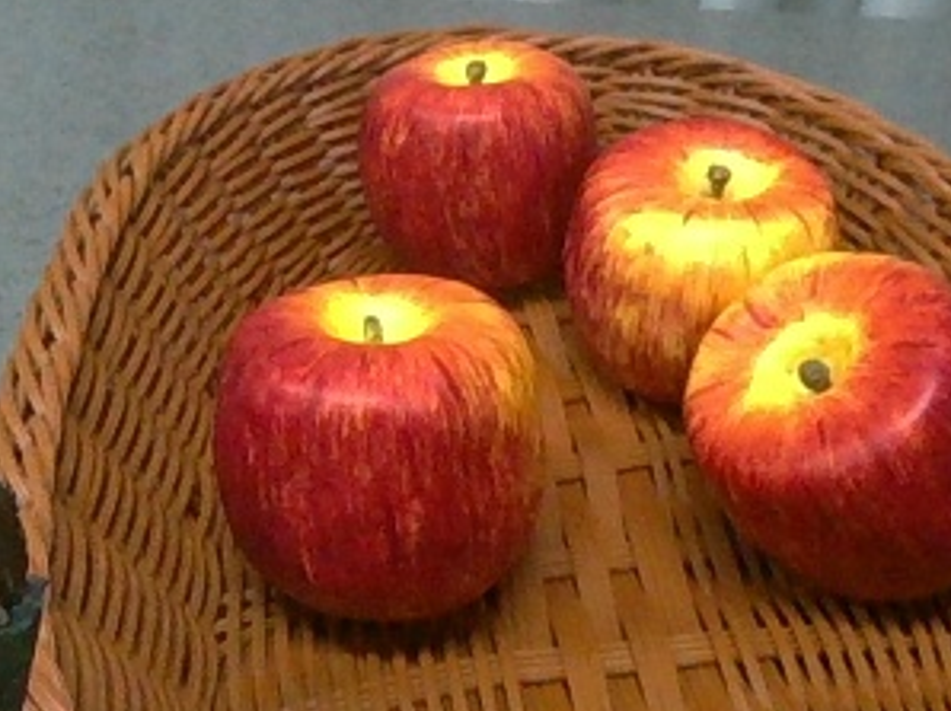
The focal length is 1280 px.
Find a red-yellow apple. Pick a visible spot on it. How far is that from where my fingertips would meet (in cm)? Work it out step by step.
Where the fingertips would meet: at (531, 497), depth ≈ 10.2 cm
Red-yellow apple: at (700, 202), depth ≈ 31.2 cm
Ahead = object depth - fingertip depth = 31.2 - 10.2 = 21.0 cm
Right of the fingertips ≈ 6.0 cm
Down from the fingertips ≈ -2.8 cm
Straight-line distance = sqrt(ahead^2 + right^2 + down^2) = sqrt(21.0^2 + 6.0^2 + (-2.8)^2) = 22.0 cm
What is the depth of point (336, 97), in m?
0.405
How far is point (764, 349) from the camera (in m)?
0.270
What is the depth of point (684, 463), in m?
0.323
